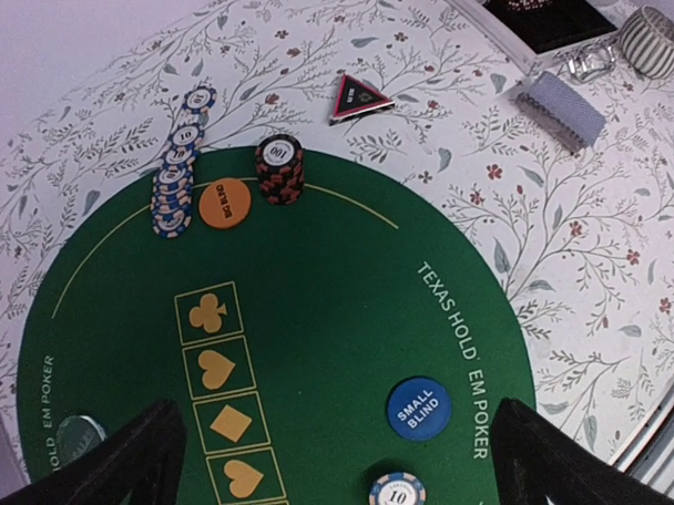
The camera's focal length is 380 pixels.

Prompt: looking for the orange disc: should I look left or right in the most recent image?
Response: Left

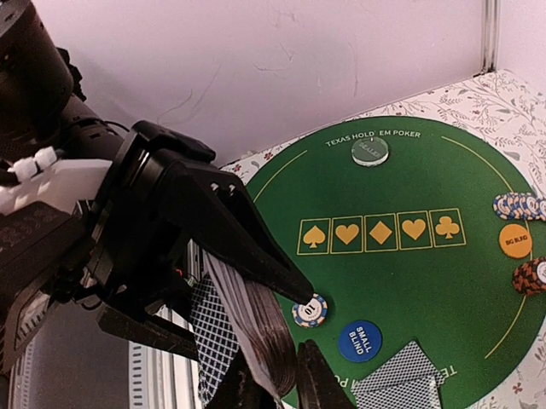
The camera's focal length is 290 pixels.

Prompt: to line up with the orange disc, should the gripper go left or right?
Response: Right

